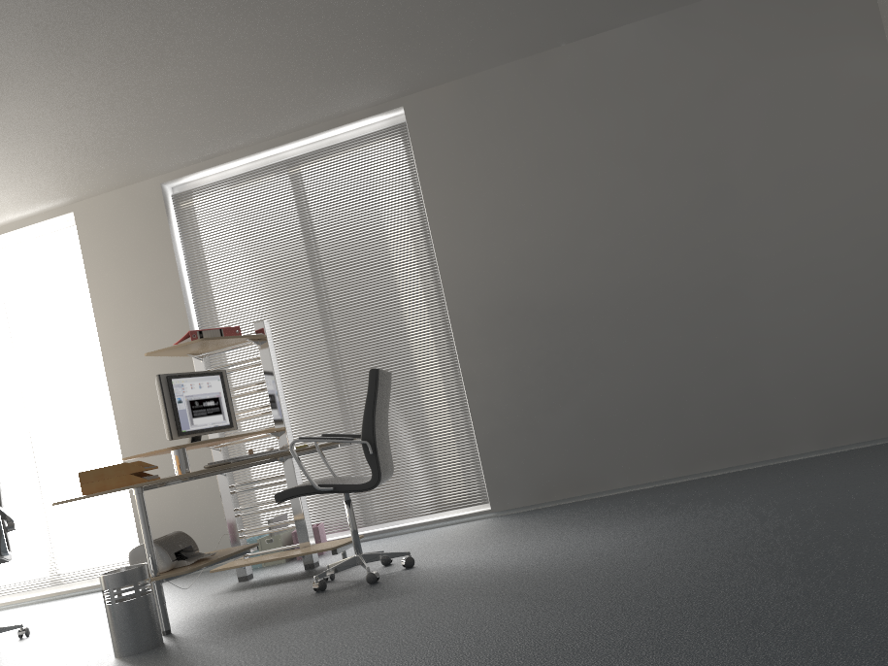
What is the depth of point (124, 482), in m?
4.242
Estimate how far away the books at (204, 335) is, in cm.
522.6
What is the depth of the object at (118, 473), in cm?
427.5
